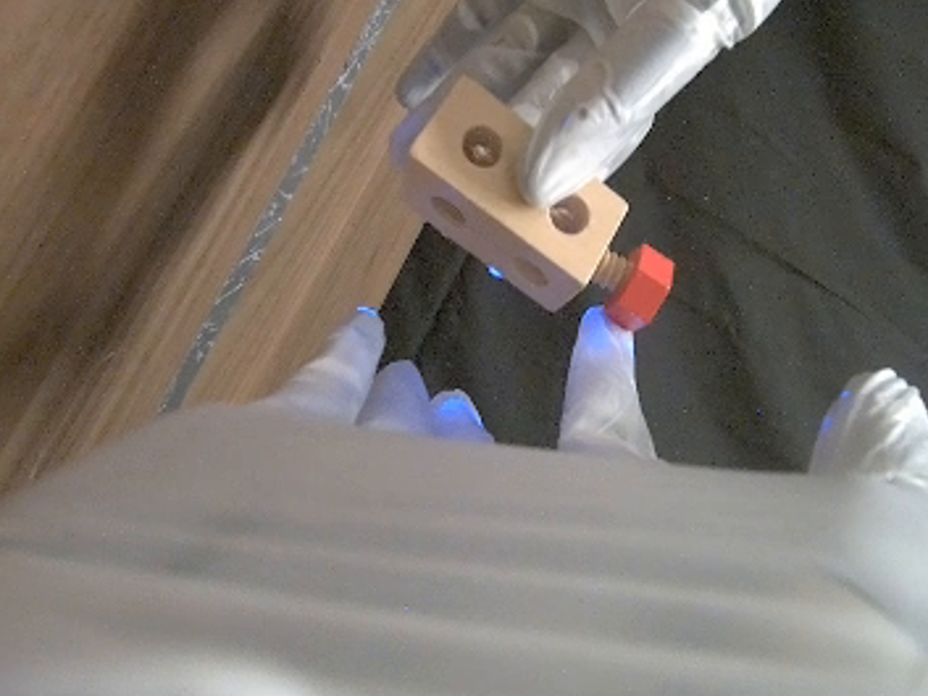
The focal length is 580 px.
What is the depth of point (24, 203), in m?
0.18
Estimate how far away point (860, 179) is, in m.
0.66
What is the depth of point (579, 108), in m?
0.16
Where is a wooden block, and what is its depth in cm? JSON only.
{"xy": [532, 242], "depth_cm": 16.7}
